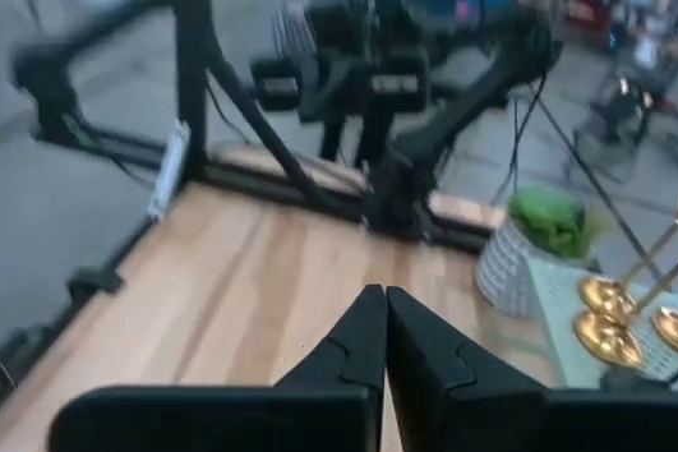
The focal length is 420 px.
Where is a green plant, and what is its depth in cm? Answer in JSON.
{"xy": [562, 225], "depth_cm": 57.0}
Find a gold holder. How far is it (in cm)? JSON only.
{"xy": [607, 299], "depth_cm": 44.1}
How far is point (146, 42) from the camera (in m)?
3.293
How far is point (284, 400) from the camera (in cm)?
3.5
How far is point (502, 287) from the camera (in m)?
0.609
